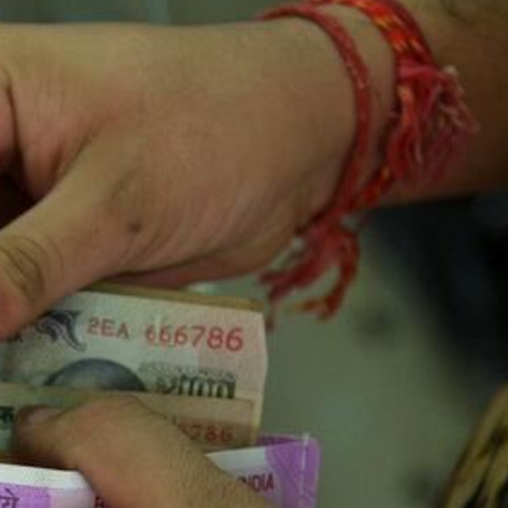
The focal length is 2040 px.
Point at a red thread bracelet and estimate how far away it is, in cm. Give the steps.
Location: (404, 145)
Opposite edges: (325, 314), (408, 11)
Size in the image = √((408 − 325)² + (314 − 11)²) = 314 px
Physical size ≈ 6.6 cm
Distance from the camera = focal length × physical size / size in the image = 2040 × 6.6 / 314 = 42.9 cm
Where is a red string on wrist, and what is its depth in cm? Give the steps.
Location: (330, 222)
Opposite edges: (319, 316), (341, 24)
Size in the image = √((341 − 319)² + (316 − 24)²) = 293 px
Physical size ≈ 6.5 cm
Distance from the camera = focal length × physical size / size in the image = 2040 × 6.5 / 293 = 45.3 cm
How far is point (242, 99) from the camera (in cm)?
41.3
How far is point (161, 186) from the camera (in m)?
0.409
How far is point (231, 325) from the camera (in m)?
0.402
